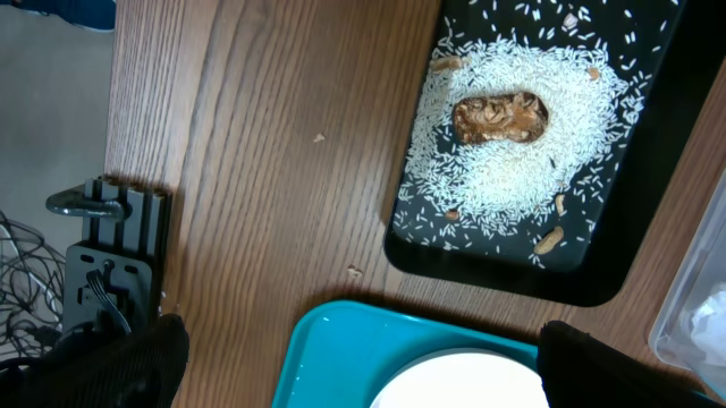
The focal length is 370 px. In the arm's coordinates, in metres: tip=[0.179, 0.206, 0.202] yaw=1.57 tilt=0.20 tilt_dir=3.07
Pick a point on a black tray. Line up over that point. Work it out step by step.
Black tray: pixel (583, 282)
Going straight down, the gripper lands at: (359, 179)
Offset right in the image ≈ 0.188 m
Offset up in the image ≈ -0.083 m
Image right, in the arm's axes = (cos(yaw), sin(yaw)) = (cos(1.57), sin(1.57)) = (0.001, 1.000)
Image up, in the arm's axes = (-sin(yaw), cos(yaw)) = (-1.000, 0.001)
Move = offset right × image right + offset up × image up = 0.188 × (0.001, 1.000) + (-0.083) × (-1.000, 0.001) = (0.083, 0.188) m
Target = tip + move = (0.179, 0.206) + (0.083, 0.188) = (0.262, 0.394) m
Length of the move = √(0.083² + 0.188²) = 0.206 m
Lined up before the move (within 0.02 m)? 0.206 ≥ 0.02, so no
